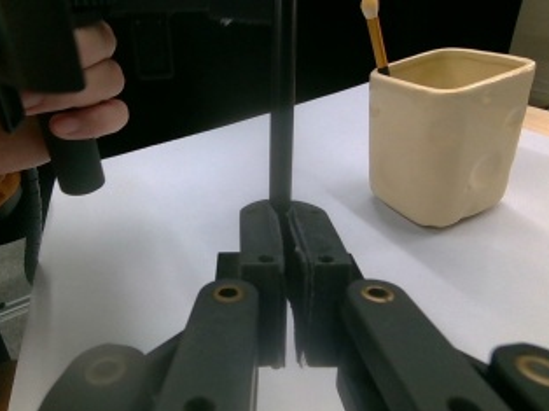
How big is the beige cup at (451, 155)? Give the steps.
Actual size ≈ 13.6 cm
Opposite edges: (450, 225), (453, 50)
Apparent size = √((453 − 450)² + (225 − 50)²) = 175 px
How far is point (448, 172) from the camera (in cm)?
25.5
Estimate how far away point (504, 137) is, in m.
0.25
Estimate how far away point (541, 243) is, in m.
0.26
